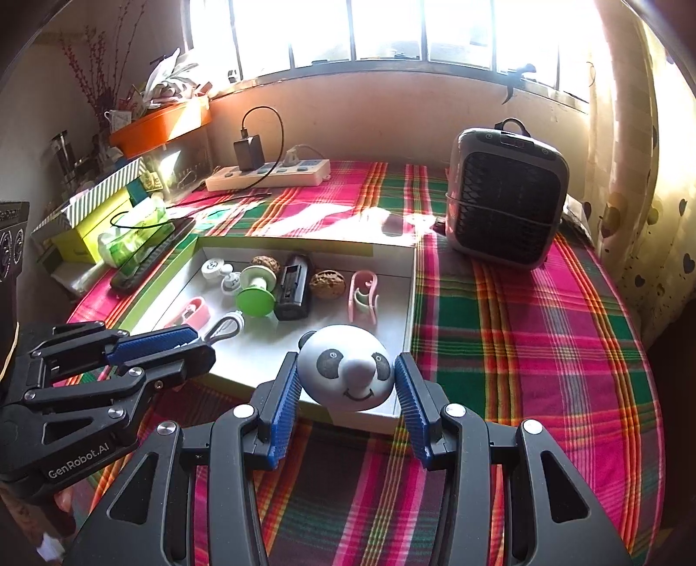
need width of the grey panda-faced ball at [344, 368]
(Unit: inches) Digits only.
1.6

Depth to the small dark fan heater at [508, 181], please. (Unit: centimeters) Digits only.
18.6

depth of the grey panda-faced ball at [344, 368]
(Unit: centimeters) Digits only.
10.3

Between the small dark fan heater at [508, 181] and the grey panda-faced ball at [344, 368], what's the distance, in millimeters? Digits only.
206

